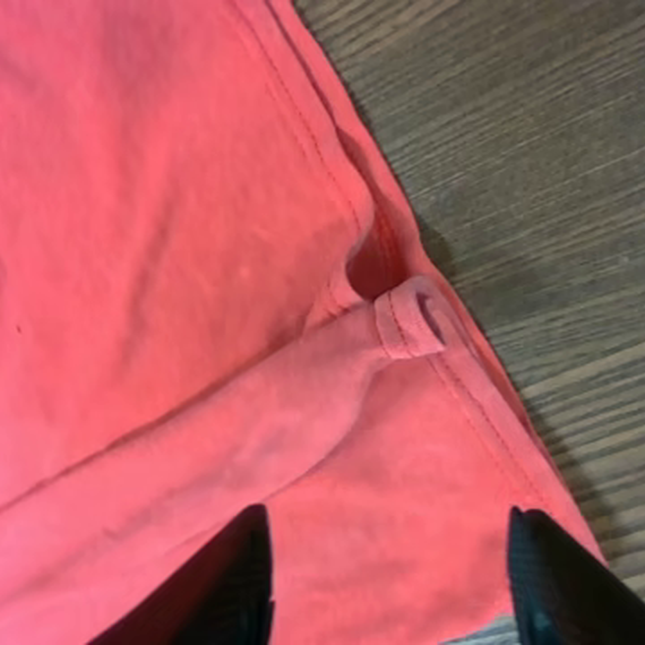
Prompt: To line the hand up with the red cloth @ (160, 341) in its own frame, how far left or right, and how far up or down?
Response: 98mm to the left; 33mm down

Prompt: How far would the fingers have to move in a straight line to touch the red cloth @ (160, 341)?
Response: 170mm

